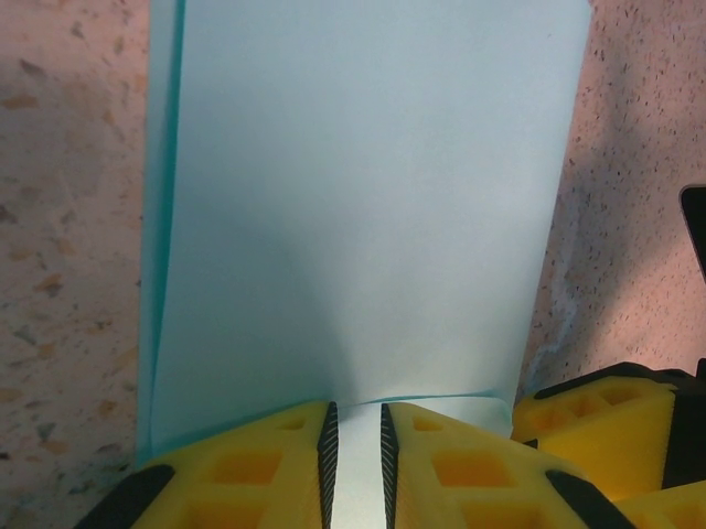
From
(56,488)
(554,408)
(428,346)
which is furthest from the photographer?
(554,408)

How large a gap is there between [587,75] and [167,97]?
0.425 feet

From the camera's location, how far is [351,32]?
78 millimetres

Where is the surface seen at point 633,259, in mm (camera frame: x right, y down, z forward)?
(130, -2, 198)

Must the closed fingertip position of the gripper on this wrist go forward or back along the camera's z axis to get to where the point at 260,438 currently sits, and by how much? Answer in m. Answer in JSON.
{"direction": "back", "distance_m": 0.021}

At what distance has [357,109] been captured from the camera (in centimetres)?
8.3

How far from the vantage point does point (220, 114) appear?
66 mm

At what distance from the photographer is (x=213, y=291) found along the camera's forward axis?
0.07m

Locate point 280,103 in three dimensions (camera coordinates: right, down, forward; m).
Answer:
(-0.012, -0.027, 0.072)

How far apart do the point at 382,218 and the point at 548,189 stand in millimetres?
70

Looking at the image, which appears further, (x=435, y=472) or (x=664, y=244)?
(x=664, y=244)

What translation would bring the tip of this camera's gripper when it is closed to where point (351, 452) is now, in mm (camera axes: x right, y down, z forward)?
(-2, 11, 10)

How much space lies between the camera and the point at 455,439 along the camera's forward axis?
72 millimetres

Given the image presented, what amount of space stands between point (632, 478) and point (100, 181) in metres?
0.15

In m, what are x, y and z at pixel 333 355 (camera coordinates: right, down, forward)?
(-0.004, 0.020, 0.092)

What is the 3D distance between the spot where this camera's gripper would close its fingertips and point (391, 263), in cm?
3.5

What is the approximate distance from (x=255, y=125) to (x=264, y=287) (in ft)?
0.09

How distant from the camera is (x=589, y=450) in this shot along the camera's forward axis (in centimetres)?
12.3

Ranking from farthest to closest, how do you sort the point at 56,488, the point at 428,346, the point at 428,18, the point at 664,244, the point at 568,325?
1. the point at 664,244
2. the point at 568,325
3. the point at 428,346
4. the point at 428,18
5. the point at 56,488

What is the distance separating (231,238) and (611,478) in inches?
5.11

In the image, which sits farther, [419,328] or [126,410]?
[419,328]

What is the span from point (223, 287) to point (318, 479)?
1.42 inches

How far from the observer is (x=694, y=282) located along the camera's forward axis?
28.2cm

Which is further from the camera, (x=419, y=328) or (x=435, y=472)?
(x=419, y=328)

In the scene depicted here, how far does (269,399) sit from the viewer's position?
0.08 meters

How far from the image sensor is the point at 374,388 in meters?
0.10

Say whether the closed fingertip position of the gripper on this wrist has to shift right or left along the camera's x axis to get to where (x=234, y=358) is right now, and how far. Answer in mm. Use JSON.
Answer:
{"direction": "left", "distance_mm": 23}
